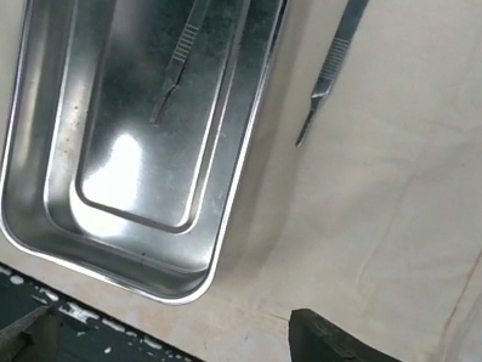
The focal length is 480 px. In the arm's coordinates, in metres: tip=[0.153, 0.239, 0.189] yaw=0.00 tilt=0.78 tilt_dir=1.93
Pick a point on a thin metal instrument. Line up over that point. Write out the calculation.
Thin metal instrument: pixel (345, 43)
Where the gripper would land: (266, 244)
Error right in the image ≈ 0.043 m
Error up in the image ≈ 0.121 m
Image right, in the arm's axes = (cos(yaw), sin(yaw)) = (cos(0.00), sin(0.00)) = (1.000, 0.000)
Image up, in the arm's axes = (-sin(yaw), cos(yaw)) = (0.000, 1.000)
Move = error right × image right + error up × image up = 0.043 × (1.000, 0.000) + 0.121 × (0.000, 1.000) = (0.043, 0.121) m
Goal = tip + move = (0.153, 0.239) + (0.043, 0.121) = (0.196, 0.360) m
Length of the move = √(0.043² + 0.121²) = 0.128 m
Already lined up (within 0.02 m)? 0.128 ≥ 0.02, so no
